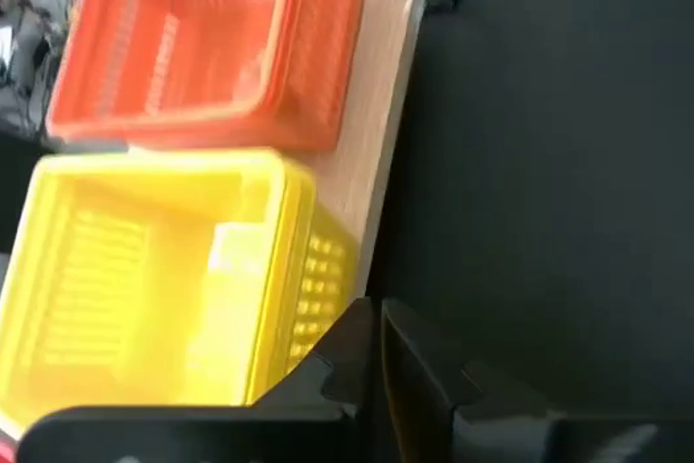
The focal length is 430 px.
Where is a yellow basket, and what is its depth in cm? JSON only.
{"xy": [177, 290], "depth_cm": 26.4}
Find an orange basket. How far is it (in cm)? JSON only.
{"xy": [204, 73], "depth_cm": 27.2}
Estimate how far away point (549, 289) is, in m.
0.19
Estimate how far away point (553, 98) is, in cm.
20.5
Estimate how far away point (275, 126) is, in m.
0.17
